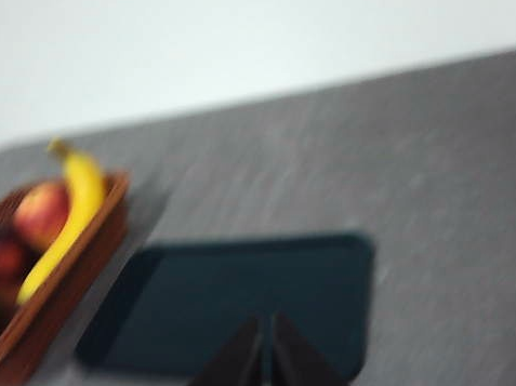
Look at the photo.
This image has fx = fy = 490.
### Do you see a dark tray anywhere? Answer yes or no.
Yes.

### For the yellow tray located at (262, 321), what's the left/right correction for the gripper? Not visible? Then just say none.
none

